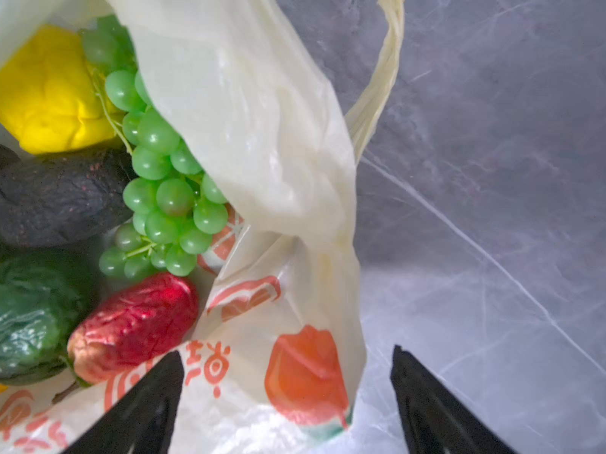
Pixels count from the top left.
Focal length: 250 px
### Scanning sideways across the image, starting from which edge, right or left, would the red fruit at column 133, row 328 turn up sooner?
left

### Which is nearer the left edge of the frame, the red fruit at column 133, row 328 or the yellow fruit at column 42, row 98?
the yellow fruit

